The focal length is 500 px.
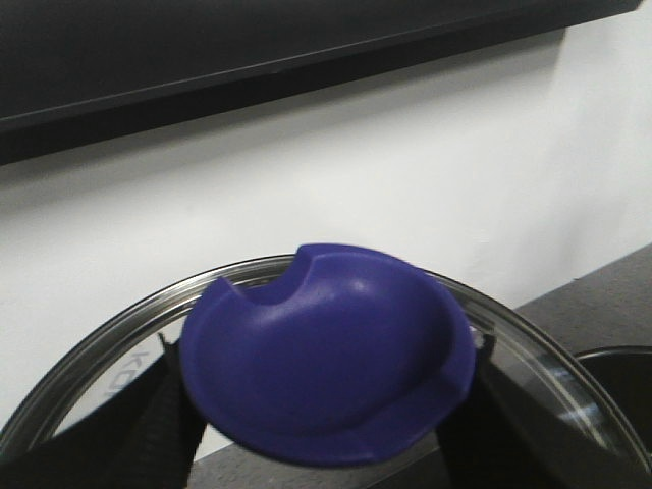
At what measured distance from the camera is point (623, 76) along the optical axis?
506mm

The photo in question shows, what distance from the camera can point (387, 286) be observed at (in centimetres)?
11.3

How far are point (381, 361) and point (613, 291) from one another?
554 mm

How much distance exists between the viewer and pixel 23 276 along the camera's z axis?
326 millimetres

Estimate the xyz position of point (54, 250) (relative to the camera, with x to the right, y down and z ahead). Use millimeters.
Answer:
(-176, 17, 328)

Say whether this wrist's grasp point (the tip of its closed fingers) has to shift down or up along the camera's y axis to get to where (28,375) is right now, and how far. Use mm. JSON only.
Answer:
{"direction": "down", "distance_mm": 71}

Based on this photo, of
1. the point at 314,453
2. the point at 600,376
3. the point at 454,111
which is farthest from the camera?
the point at 454,111

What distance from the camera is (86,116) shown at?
24.9 cm

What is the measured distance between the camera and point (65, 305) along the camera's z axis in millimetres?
344

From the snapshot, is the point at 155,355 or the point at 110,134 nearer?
the point at 155,355

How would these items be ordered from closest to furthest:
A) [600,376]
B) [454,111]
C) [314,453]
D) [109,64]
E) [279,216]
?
[314,453] < [109,64] < [600,376] < [279,216] < [454,111]

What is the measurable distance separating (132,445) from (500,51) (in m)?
0.432

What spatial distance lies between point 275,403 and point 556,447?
4.8cm

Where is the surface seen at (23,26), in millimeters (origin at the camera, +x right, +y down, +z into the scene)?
(-145, -95, 243)

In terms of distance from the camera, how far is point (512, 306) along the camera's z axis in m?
0.559

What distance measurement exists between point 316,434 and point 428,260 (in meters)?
0.402

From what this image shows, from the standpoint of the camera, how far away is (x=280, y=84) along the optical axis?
29.0 centimetres

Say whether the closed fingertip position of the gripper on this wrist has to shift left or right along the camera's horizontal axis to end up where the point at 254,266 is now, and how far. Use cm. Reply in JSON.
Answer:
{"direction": "left", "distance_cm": 2.5}

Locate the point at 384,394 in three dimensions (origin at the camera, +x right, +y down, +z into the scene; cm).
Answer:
(1.1, 3.3, 9.8)

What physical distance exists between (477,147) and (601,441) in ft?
1.337

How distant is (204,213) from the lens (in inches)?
14.34

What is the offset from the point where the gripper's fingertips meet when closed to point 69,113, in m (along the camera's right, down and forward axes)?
(-0.124, -0.087, 0.129)

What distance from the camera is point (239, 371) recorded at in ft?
0.323

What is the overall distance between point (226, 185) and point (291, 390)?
0.922 ft

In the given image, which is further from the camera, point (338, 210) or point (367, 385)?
point (338, 210)

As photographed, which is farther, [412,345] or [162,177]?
[162,177]

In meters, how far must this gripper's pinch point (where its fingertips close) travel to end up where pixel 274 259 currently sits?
0.065
